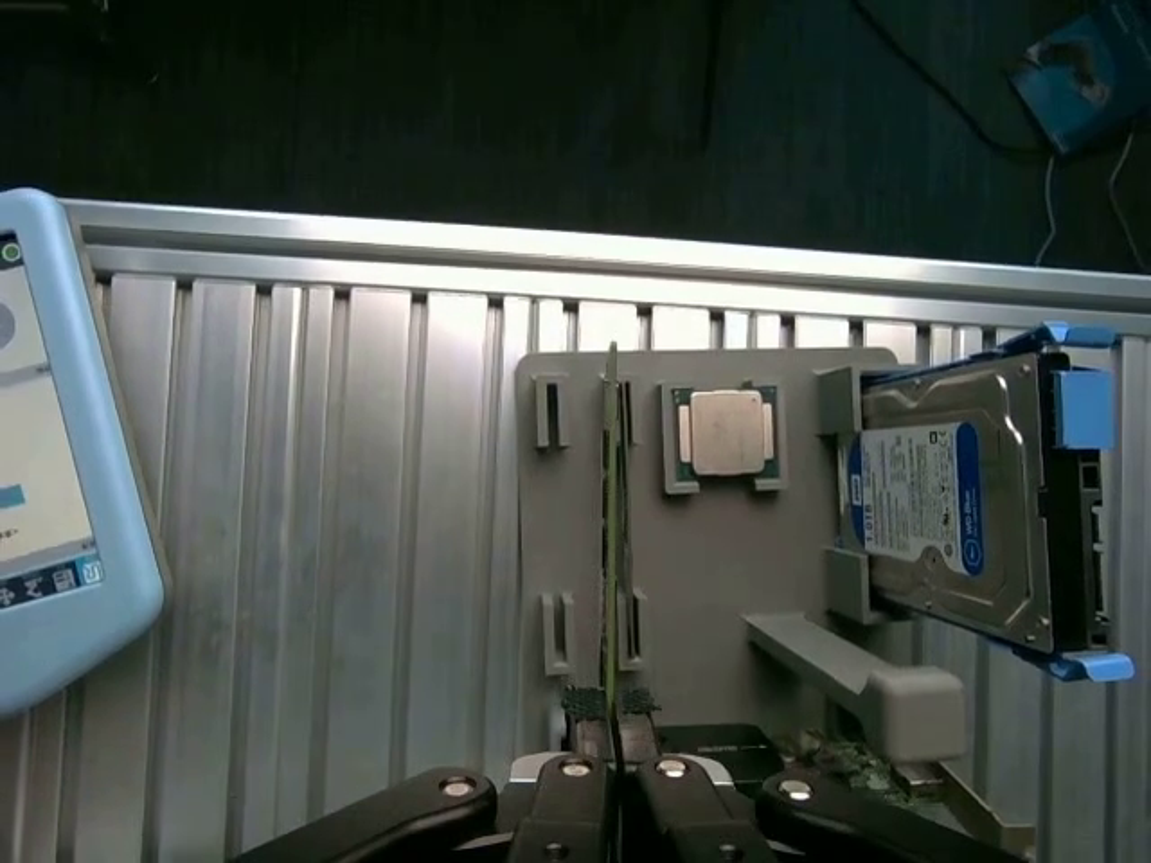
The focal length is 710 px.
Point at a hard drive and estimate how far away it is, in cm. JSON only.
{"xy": [968, 471], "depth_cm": 26.8}
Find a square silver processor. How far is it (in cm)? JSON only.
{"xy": [729, 423], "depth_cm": 36.1}
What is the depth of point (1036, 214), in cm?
133.2
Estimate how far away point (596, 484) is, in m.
0.37
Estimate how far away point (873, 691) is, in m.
0.24
